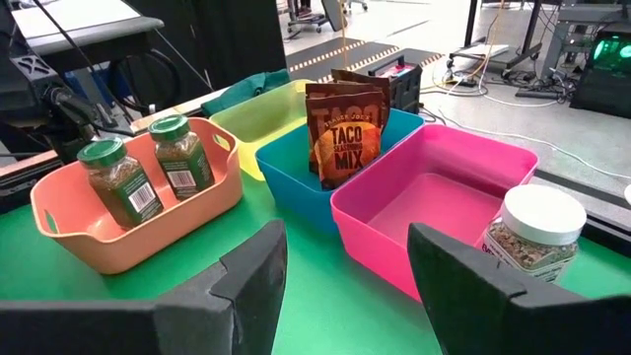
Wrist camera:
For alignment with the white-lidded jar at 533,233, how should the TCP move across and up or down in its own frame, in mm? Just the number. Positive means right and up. +119, -44
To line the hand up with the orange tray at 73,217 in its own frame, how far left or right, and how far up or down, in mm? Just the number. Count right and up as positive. -301, -118
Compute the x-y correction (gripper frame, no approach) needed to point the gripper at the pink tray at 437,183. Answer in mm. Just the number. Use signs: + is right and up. +131, -89
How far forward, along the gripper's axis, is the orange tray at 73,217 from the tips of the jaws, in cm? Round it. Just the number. 24
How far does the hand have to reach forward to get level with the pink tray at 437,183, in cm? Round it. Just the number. 27
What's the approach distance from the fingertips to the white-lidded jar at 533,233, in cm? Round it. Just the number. 8
